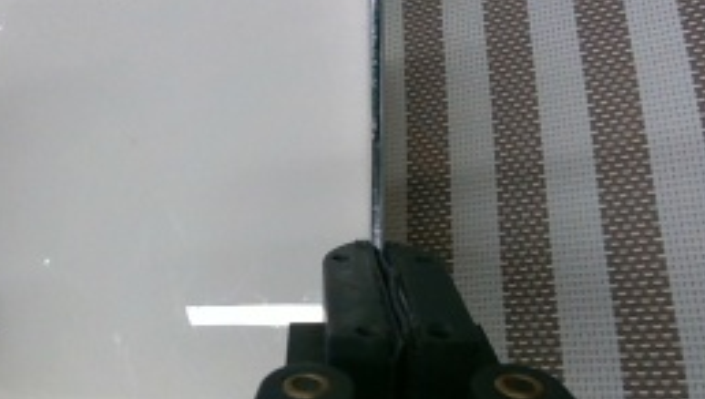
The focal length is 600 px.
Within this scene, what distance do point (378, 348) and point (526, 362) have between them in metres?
0.070

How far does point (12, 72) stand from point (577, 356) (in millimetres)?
178

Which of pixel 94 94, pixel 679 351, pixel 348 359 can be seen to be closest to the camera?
pixel 348 359

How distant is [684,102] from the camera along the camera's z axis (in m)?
0.141

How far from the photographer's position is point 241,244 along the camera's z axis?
13.2cm

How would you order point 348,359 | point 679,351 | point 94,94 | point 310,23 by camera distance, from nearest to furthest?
point 348,359 < point 679,351 < point 310,23 < point 94,94

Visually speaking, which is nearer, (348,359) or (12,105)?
(348,359)

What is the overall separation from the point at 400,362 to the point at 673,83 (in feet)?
0.354

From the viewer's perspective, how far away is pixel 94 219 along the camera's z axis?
157 millimetres

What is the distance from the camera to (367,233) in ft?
0.388

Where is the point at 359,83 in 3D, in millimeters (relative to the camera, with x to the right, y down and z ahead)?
(1, -25, 131)

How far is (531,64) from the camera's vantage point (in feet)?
0.522

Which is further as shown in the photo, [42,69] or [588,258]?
[42,69]

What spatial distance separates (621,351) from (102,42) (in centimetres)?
15.7

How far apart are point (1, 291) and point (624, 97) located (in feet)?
0.566

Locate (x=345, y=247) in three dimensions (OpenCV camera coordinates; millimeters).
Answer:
(-1, 8, 99)

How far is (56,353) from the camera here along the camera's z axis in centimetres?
15.0

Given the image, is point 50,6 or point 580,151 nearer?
point 580,151

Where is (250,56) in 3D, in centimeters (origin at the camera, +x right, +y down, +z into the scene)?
(-2.5, -3.5, 14.9)

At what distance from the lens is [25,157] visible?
0.171m

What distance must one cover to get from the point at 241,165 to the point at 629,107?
92mm

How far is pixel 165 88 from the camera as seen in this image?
0.161 metres

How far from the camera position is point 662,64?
0.147 meters
